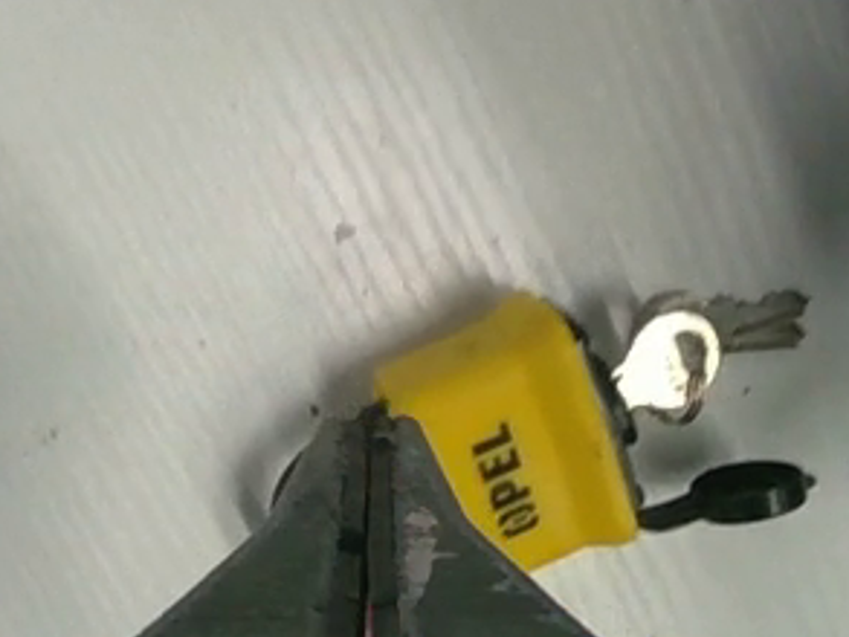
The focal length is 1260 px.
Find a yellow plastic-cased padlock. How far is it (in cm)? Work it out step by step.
Pixel: (491, 389)
Opposite edges: (459, 330), (579, 548)
Size in the image = √((579 − 459)² + (548 − 330)²) = 249 px
Physical size ≈ 4.5 cm
Distance from the camera = focal length × physical size / size in the image = 1260 × 4.5 / 249 = 22.8 cm
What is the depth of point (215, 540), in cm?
23.5
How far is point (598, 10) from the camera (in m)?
0.246
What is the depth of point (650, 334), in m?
0.255
